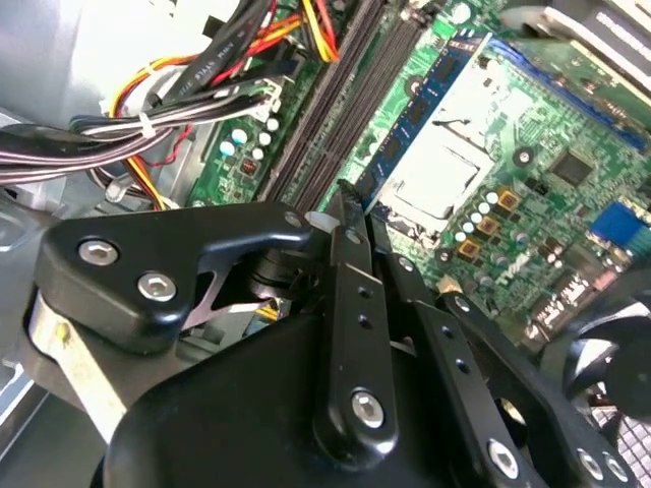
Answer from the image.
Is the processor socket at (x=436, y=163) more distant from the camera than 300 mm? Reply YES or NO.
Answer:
NO
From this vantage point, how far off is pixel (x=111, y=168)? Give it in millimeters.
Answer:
210 mm
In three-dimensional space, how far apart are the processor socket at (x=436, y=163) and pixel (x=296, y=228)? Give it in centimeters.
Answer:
13.7 cm
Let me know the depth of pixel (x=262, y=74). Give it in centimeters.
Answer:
16.0 cm
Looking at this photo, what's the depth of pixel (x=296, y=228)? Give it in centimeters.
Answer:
11.1 cm
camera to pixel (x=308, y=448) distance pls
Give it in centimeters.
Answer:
6.0 cm
